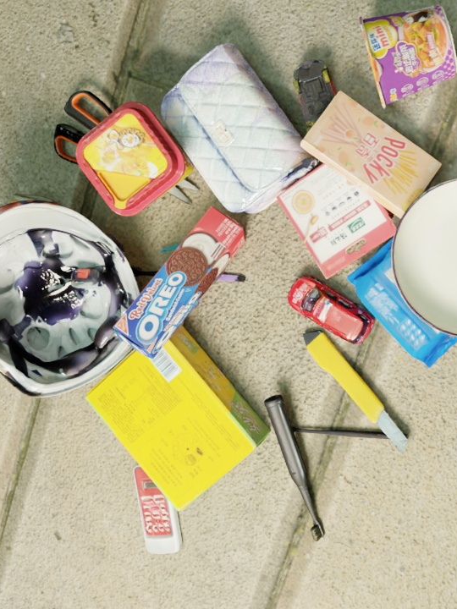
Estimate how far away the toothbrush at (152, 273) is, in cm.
108.3
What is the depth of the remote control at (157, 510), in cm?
112.9
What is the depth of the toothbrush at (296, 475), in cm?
105.3
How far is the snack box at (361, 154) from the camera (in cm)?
95.4
